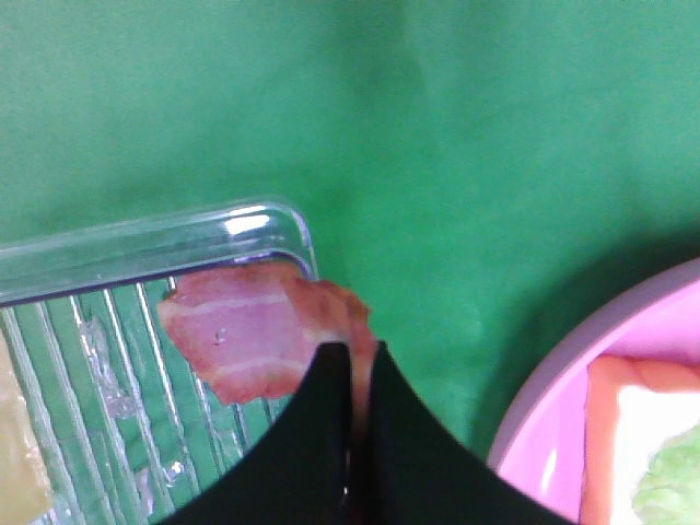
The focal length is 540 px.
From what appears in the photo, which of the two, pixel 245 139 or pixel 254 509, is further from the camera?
pixel 245 139

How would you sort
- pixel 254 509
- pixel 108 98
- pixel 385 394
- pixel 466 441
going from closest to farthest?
pixel 254 509 → pixel 385 394 → pixel 108 98 → pixel 466 441

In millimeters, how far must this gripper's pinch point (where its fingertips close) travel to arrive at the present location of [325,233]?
71

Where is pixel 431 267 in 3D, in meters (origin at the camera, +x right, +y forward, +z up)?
(0.029, 0.188, -0.010)

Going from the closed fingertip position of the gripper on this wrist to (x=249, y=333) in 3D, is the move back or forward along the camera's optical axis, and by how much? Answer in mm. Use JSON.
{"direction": "forward", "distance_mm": 63}

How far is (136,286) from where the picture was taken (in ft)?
0.600

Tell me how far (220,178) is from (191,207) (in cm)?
1.3

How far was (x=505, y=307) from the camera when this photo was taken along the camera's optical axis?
19.3 centimetres

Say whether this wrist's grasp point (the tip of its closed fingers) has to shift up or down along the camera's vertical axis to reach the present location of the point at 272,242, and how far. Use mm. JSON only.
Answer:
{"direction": "up", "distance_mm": 31}

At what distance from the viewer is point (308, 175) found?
7.04 inches

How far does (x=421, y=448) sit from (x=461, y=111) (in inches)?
5.00

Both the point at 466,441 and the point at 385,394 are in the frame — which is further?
the point at 466,441

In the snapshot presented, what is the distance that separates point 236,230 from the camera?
13.6 cm

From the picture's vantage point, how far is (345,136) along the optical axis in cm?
17.7

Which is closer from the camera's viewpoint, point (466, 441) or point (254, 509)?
point (254, 509)

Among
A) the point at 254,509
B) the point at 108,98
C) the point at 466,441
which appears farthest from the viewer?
the point at 466,441

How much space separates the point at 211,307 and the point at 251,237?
56 millimetres

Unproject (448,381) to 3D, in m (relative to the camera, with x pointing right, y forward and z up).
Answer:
(0.037, 0.198, -0.052)

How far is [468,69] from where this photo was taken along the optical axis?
0.175 meters

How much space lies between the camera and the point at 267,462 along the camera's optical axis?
0.073 meters

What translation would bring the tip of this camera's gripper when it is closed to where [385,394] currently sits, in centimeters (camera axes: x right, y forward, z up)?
(0.7, -2.8, 0.5)

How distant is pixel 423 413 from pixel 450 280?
0.350 ft

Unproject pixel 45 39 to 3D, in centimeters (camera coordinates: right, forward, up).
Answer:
(-9.2, 16.5, 6.0)

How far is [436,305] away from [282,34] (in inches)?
4.10

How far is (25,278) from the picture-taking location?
0.136 m

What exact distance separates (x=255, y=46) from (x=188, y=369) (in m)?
0.111

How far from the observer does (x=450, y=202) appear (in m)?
0.184
